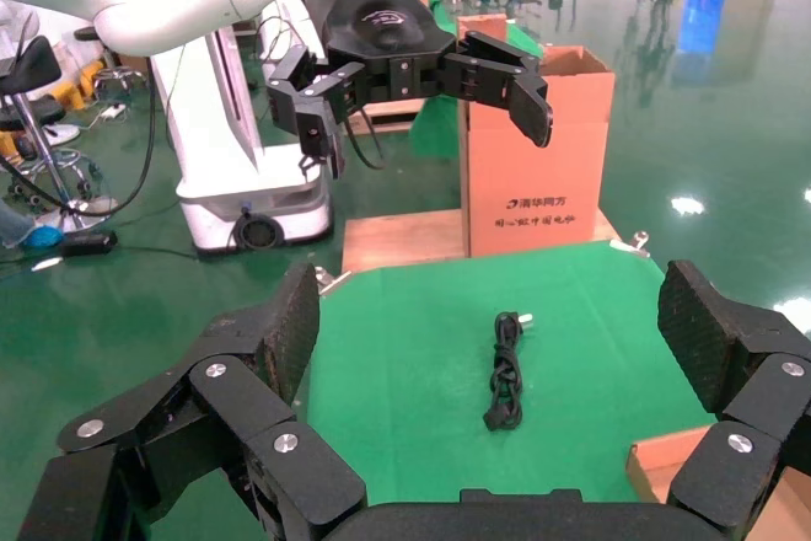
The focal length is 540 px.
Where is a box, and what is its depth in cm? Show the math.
Pixel: (528, 183)
Edges: (461, 153), (605, 147)
Span in pixels = √((605 - 461)² + (153 - 147)²) = 144 px
True span ≈ 43.3 cm
Distance from the camera = focal length × true span / span in pixels = 540 × 43.3 / 144 = 162.4 cm
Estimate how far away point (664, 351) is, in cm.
78.1
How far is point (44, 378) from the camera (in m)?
1.798
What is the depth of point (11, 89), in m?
2.238
